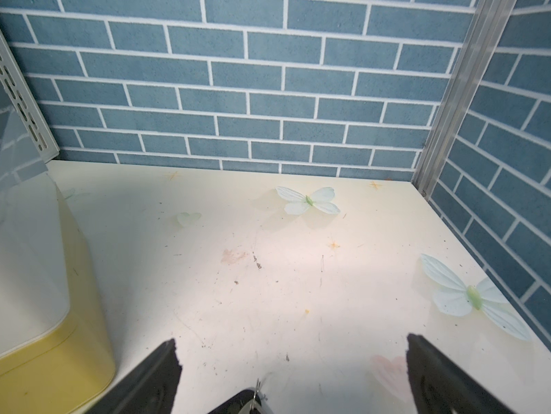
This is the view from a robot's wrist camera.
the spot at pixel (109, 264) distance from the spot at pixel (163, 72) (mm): 323
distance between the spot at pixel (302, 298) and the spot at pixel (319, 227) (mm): 117
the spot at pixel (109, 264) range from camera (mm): 271
